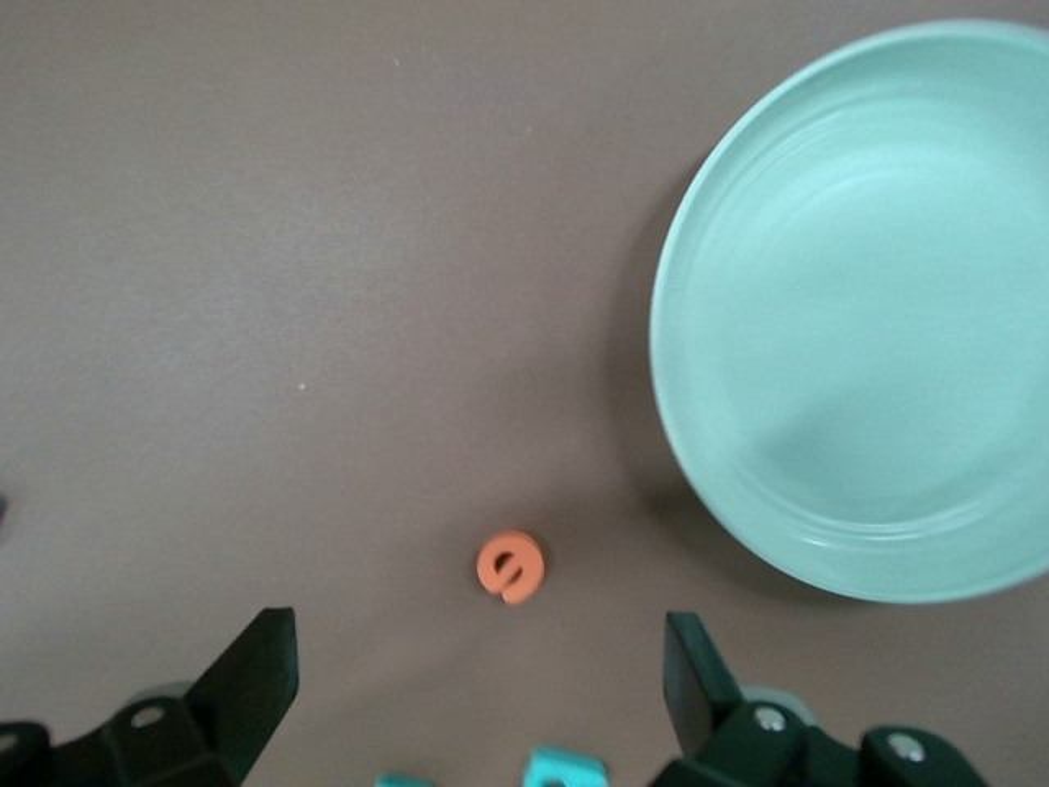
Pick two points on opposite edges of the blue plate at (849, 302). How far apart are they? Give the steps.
Physical span ≈ 19.1 cm
Opposite edges: (849, 46), (849, 594)
Apparent span = 594 - 46 = 548 px
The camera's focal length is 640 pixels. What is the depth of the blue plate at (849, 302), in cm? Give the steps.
Depth = focal length * physical span / apparent span = 640 * 19.1 / 548 = 22.3 cm
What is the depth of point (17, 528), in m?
0.254
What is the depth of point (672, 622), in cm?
13.9
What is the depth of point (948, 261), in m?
0.238
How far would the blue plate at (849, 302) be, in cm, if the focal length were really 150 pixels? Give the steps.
Depth = focal length * physical span / apparent span = 150 * 19.1 / 548 = 5.2 cm
